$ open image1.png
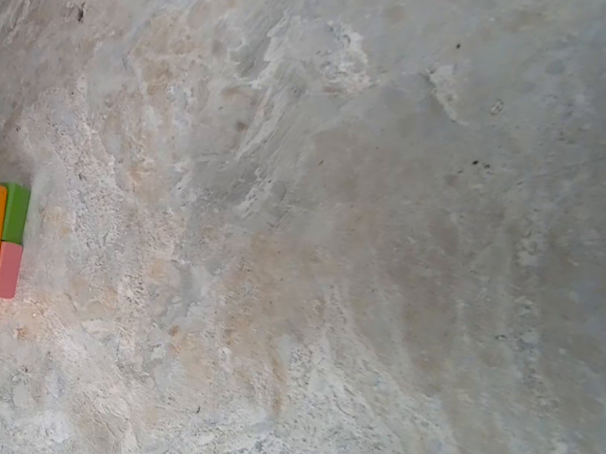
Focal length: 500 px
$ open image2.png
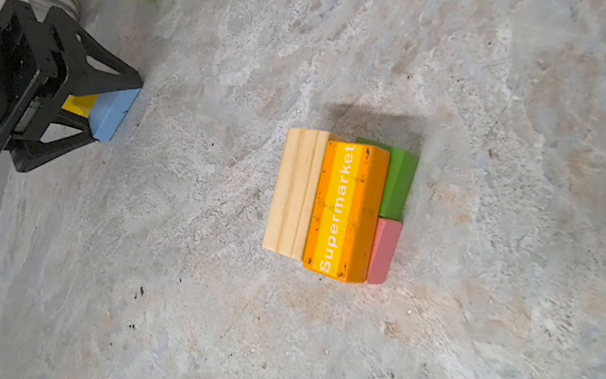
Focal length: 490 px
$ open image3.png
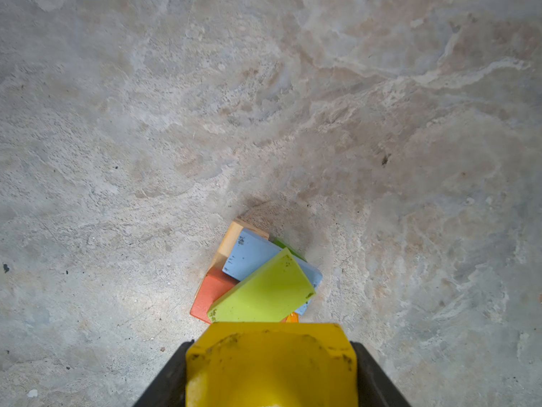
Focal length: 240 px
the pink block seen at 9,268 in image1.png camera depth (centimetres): 24.0
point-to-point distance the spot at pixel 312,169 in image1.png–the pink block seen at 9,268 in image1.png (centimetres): 16.6
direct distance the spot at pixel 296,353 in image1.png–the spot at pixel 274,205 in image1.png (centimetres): 6.1
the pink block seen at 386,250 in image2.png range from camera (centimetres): 22.7
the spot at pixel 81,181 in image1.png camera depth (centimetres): 25.0
